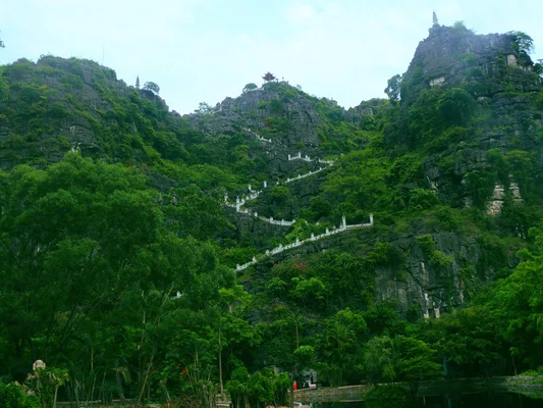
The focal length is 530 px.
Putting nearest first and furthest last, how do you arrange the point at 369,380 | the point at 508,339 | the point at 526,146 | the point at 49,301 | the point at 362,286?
1. the point at 49,301
2. the point at 508,339
3. the point at 369,380
4. the point at 362,286
5. the point at 526,146

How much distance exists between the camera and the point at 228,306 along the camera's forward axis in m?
32.8

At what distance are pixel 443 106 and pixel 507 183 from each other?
465 inches

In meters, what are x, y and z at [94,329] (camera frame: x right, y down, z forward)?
(-6.28, 4.46, 18.85)

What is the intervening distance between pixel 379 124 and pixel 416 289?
38742 mm

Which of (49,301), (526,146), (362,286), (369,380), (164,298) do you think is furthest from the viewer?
(526,146)

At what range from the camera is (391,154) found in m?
55.8

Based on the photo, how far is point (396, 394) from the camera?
1056 inches

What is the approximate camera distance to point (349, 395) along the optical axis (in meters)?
29.3

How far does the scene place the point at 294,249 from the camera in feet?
129

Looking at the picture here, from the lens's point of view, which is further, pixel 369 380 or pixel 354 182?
pixel 354 182

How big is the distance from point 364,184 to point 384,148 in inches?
413

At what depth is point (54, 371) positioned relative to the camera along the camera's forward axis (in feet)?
48.3

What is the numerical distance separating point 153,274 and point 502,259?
2950cm

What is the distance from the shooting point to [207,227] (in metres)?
31.6

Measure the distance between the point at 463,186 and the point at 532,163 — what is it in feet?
19.9

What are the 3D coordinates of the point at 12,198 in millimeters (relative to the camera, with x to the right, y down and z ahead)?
(-8017, -173, 16543)

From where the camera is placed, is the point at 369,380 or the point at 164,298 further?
the point at 369,380

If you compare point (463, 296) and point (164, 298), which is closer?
point (164, 298)

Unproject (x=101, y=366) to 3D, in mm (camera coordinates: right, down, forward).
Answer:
(-7104, 6790, 22210)

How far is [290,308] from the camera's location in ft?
111

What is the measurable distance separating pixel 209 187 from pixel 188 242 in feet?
132

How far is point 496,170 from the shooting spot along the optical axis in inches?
1705
